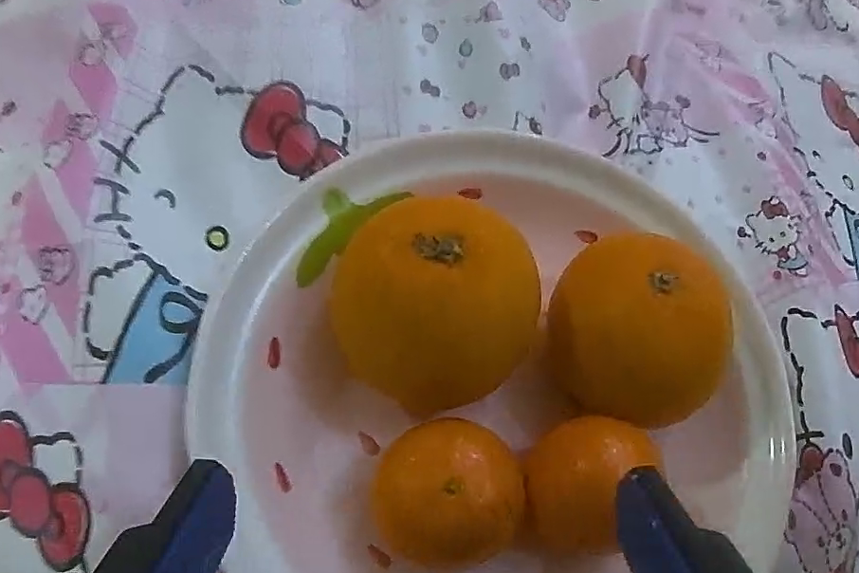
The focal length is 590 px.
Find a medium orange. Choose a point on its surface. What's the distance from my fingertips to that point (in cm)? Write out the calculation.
Where the fingertips would meet: at (421, 470), depth ≈ 13.1 cm
Medium orange: at (447, 489), depth ≈ 14.7 cm
Forward = object depth - fingertip depth = 14.7 - 13.1 = 1.6 cm
Right of the fingertips ≈ 0.7 cm
Down from the fingertips ≈ 1.0 cm
Total distance = sqrt(forward^2 + right^2 + down^2) = sqrt(1.6^2 + 0.7^2 + 1.0^2) = 2.0 cm
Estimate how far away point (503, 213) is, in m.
0.211
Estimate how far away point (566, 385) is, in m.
0.176
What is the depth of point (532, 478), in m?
0.158
